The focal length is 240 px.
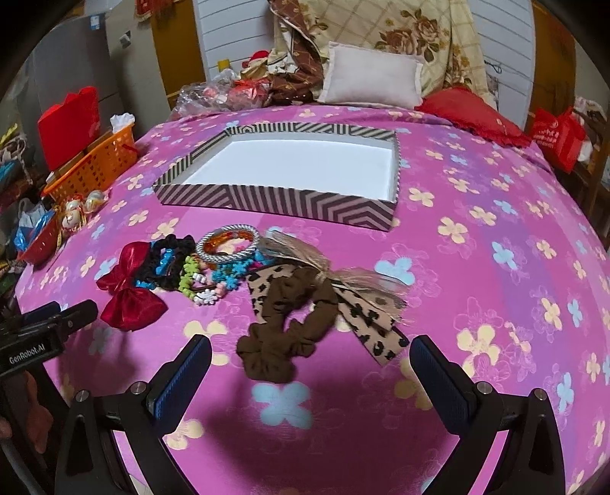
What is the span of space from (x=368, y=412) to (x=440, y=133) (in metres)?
0.604

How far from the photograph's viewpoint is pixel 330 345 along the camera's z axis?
0.159m

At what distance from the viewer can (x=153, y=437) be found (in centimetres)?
4.3

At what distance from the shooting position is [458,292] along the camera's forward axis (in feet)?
0.574

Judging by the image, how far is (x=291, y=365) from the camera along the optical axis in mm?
141

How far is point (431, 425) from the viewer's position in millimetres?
114

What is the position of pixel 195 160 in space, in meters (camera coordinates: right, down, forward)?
(-0.195, -0.192, 0.346)

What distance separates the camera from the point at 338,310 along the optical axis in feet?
0.567

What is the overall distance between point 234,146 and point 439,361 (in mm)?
477

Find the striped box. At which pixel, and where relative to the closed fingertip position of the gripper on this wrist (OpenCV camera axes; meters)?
(305, 202), offset (-0.002, -0.104, 0.097)

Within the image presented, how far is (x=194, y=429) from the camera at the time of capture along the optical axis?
0.403 feet

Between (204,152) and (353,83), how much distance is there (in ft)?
2.318

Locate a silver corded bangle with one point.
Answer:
(229, 244)

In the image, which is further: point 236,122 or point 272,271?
point 236,122

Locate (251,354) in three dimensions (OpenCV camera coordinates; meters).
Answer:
(-0.036, 0.055, 0.144)

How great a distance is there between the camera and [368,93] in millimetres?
681

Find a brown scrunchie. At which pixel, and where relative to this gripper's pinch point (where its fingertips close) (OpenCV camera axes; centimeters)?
[290,335], offset (-1.2, 0.5, 1.7)

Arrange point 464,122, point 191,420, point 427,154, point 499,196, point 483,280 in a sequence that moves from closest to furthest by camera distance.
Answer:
point 191,420 < point 483,280 < point 499,196 < point 427,154 < point 464,122

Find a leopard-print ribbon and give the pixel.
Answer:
(374, 324)

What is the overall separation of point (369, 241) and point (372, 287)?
0.273 ft

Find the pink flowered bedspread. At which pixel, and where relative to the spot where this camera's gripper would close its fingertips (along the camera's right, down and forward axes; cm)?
(477,183), offset (27.6, -17.9, 16.0)

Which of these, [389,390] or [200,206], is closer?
[389,390]
